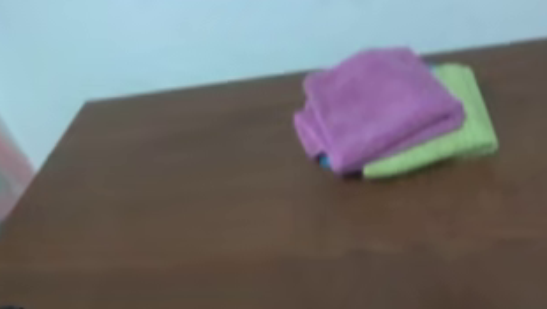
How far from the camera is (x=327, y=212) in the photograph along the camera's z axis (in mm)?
613

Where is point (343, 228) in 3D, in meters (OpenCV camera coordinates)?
(0.072, 0.075, 0.589)

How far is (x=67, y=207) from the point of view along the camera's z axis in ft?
2.433

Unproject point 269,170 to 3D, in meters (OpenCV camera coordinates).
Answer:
(-0.005, 0.019, 0.691)

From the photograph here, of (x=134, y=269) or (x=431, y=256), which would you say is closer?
(x=431, y=256)

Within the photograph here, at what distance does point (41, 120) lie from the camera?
3.447 ft

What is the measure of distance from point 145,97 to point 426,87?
0.481m

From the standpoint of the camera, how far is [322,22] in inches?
32.64

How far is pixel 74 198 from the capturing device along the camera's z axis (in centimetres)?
75.4

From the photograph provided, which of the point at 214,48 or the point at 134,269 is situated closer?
the point at 134,269

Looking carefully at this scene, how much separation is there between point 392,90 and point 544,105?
0.627ft

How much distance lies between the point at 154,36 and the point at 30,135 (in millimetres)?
357

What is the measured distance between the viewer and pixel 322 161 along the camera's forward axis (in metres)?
0.666

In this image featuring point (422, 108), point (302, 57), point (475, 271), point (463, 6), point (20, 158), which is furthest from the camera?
point (20, 158)

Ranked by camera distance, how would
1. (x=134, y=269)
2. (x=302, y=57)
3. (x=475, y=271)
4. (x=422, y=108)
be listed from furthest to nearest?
(x=302, y=57) → (x=134, y=269) → (x=422, y=108) → (x=475, y=271)

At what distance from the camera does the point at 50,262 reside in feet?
2.192

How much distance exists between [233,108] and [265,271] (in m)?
0.312

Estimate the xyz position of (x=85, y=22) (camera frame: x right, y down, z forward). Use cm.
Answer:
(-29.5, -20.9, 90.2)

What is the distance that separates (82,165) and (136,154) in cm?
8.3

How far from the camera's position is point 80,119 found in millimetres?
912

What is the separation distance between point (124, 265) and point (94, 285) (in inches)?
1.42

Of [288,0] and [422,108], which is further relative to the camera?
[288,0]

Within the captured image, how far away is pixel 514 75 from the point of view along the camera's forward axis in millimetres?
709
